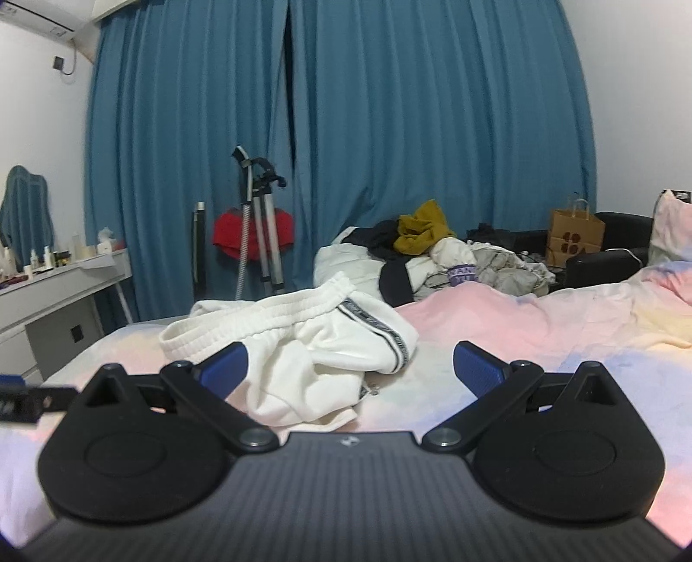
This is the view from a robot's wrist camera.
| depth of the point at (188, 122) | 1.48 m |
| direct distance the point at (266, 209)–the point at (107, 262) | 0.92 m |
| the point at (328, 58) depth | 1.42 m |
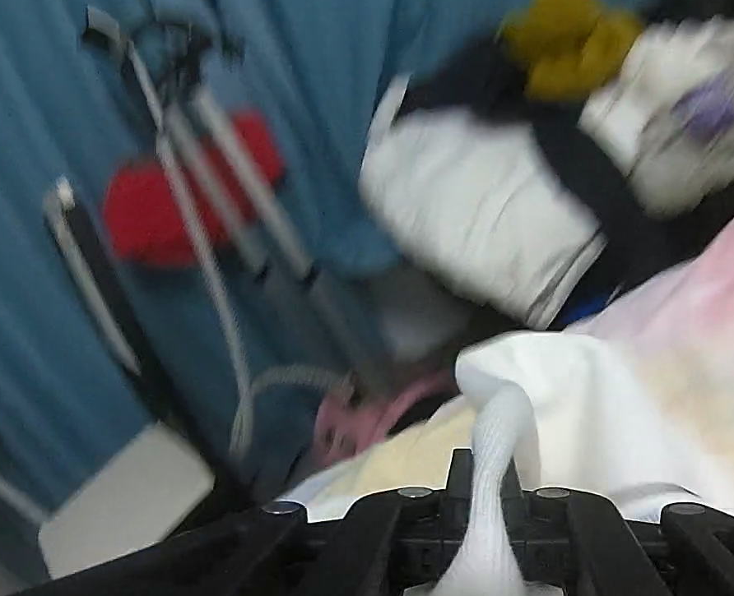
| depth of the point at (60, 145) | 1.23 m |
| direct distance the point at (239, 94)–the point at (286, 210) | 0.28 m |
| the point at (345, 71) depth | 1.28 m |
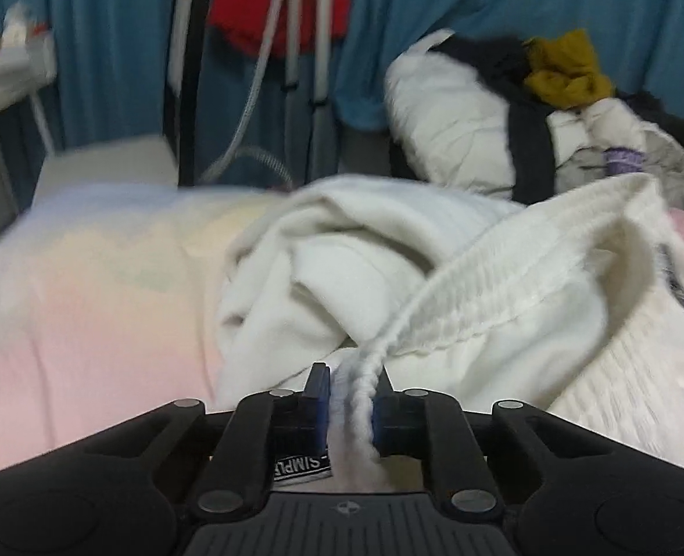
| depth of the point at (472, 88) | 0.95 m |
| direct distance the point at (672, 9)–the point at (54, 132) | 2.31 m |
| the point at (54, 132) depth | 1.32 m |
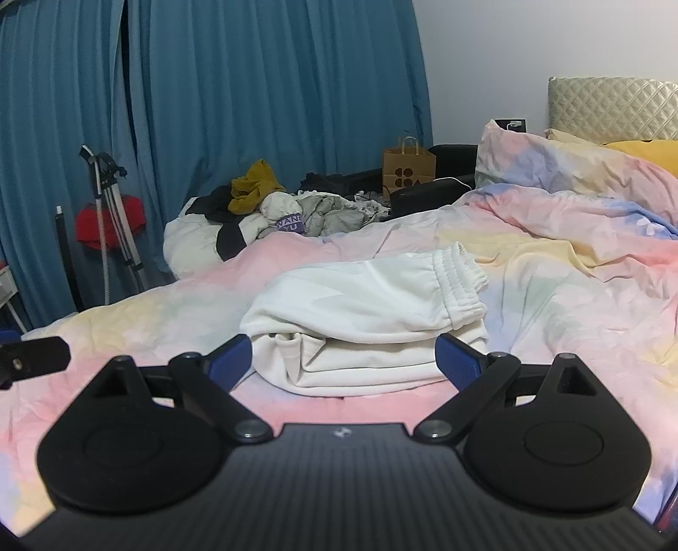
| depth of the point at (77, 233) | 1.17 m |
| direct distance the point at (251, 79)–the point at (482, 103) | 1.28 m |
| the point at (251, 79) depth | 1.43 m |
